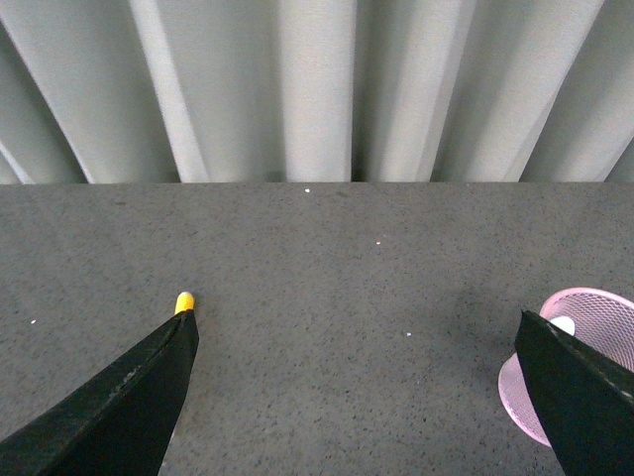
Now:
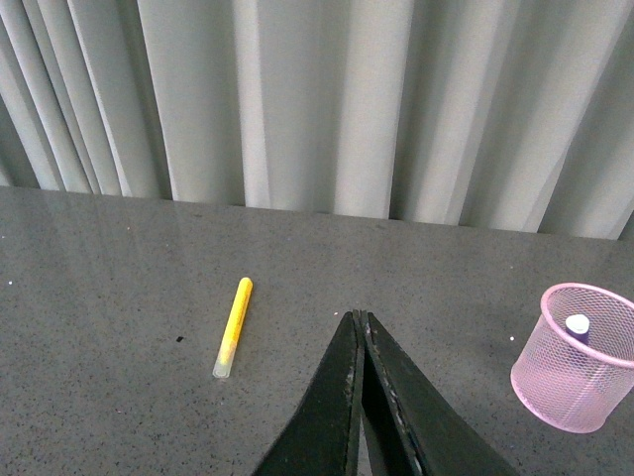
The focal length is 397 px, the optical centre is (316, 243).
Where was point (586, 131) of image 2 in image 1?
[580, 58]
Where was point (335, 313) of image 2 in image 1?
[295, 326]
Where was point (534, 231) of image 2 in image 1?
[516, 180]
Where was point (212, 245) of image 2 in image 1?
[141, 245]
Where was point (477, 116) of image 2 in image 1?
[451, 52]
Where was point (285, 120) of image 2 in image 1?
[208, 76]
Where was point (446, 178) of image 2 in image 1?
[415, 130]
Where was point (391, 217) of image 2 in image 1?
[354, 176]
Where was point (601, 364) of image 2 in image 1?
hidden
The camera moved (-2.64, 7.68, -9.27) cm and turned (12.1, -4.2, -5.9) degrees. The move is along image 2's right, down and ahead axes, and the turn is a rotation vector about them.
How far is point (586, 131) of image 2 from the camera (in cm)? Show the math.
Match in image 1: (580, 58)
Lens distortion: small
With the camera's turn undone = (580, 58) rotated by (-12.1, 4.2, 5.9) degrees = (618, 174)
Disparity in y = 174 - 131 = 43 px
Pixels from centre = 174 - 243 = -69 px
Depth = (focal length * move down - pixels from centre * move ahead) / disparity = (397 * 7.68 - (-69) * (-9.27)) / 43 = (3048.96 - 639.63) / 43 = 2409.33 / 43 = 56.0 cm
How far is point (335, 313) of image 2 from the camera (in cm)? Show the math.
Match in image 1: (295, 326)
Lens distortion: small
With the camera's turn undone = (295, 326) rotated by (-12.1, 4.2, 5.9) degrees = (310, 417)
Disparity in y = 417 - 313 = 104 px
Pixels from centre = 417 - 243 = 174 px
Depth = (focal length * move down - pixels from centre * move ahead) / disparity = (397 * 7.68 - 174 * (-9.27)) / 104 = (3048.96 - (-1612.98)) / 104 = 4661.94 / 104 = 44.8 cm
